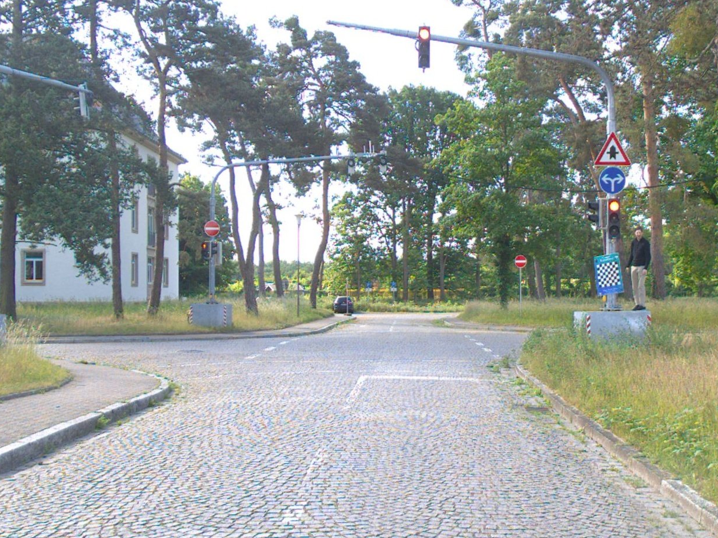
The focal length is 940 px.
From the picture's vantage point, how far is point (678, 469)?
317 inches

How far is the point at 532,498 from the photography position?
7247 mm

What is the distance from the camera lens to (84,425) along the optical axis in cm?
1136

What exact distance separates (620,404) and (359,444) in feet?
12.5

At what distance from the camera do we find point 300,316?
5075 centimetres

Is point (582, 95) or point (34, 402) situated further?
point (582, 95)

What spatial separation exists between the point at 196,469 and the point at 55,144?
1181 inches

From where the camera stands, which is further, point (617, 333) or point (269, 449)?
point (617, 333)

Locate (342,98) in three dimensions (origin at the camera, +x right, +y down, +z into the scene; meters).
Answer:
(-1.08, -11.27, 65.80)

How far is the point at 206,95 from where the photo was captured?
42.0m

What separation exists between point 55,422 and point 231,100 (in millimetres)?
35574

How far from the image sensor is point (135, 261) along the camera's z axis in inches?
2633

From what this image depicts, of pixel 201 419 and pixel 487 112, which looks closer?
pixel 201 419

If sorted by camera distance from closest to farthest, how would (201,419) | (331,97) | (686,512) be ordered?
(686,512)
(201,419)
(331,97)

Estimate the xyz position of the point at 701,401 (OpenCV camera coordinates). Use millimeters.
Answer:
(3139, 1159, 8446)

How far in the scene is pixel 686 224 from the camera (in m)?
43.4

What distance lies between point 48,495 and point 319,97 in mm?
56416

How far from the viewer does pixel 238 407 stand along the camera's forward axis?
13.3 meters

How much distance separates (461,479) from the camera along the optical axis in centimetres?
790

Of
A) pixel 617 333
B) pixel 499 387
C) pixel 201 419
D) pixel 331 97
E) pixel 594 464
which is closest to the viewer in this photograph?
pixel 594 464

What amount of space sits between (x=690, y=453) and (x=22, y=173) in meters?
30.6

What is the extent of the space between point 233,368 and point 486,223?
31549mm

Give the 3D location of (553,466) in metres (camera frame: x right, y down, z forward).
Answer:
(1.82, 1.76, 8.68)
